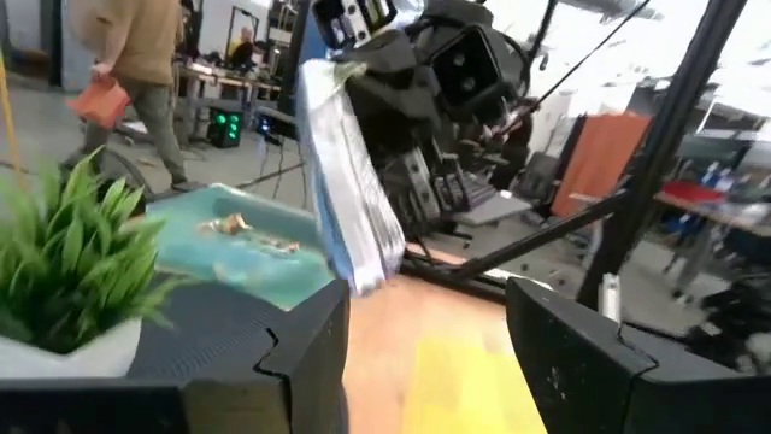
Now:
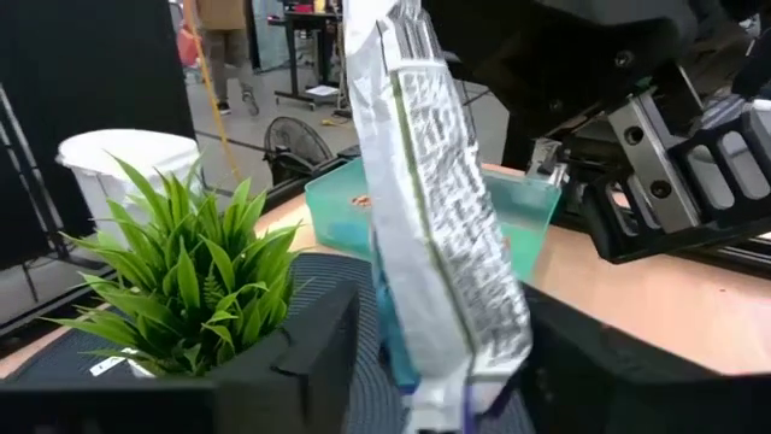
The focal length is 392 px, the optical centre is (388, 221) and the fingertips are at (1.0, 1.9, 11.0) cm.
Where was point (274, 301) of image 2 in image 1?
[139, 272]
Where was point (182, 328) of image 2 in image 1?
[59, 279]
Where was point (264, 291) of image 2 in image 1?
[133, 262]
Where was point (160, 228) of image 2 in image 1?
[48, 202]
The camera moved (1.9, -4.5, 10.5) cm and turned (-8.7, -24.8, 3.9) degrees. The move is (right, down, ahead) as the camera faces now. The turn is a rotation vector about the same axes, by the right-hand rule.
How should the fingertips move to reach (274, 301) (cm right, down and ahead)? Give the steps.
Match in image 1: (139, 272)
Lens distortion: small
Corrected for the turn = (139, 272) rotated by (8.7, 24.8, -3.9) degrees = (338, 217)
Disparity in y = 217 - 301 = -84 px
Pixels from centre = 217 - 221 = -4 px
Depth = (focal length · move down - pixels from centre · move ahead) / disparity = (392 · (-4.5) - (-4) · 10.5) / (-84) = (-1764 - (-42)) / (-84) = -1722 / (-84) = 20.5 cm
Right of the camera = (x - centre x) · depth / focal length = (274 - 388) · 20.5 / 392 = -6.0 cm
Down from the camera = (y - centre y) · depth / focal length = (301 - 221) · 20.5 / 392 = 4.2 cm
Offset = (right, down, depth) - fingertips = (-6.0, 4.2, 20.5) - (1.0, 1.9, 11.0) = (-7.0, 2.3, 9.5) cm
Is that point where the fingertips would close? no
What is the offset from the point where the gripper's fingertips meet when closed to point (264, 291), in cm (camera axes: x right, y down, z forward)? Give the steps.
Match in image 1: (133, 262)
Lens distortion: small
Corrected for the turn = (133, 262) rotated by (8.7, 24.8, -3.9) degrees = (333, 209)
Disparity in y = 209 - 291 = -82 px
Pixels from centre = 209 - 221 = -12 px
Depth = (focal length · move down - pixels from centre · move ahead) / disparity = (392 · (-4.5) - (-12) · 10.5) / (-82) = (-1764 - (-126)) / (-82) = -1638 / (-82) = 20.0 cm
Right of the camera = (x - centre x) · depth / focal length = (264 - 388) · 20.0 / 392 = -6.3 cm
Down from the camera = (y - centre y) · depth / focal length = (291 - 221) · 20.0 / 392 = 3.6 cm
Offset = (right, down, depth) - fingertips = (-6.3, 3.6, 20.0) - (1.0, 1.9, 11.0) = (-7.3, 1.7, 9.0) cm
Is that point where the fingertips would close? no
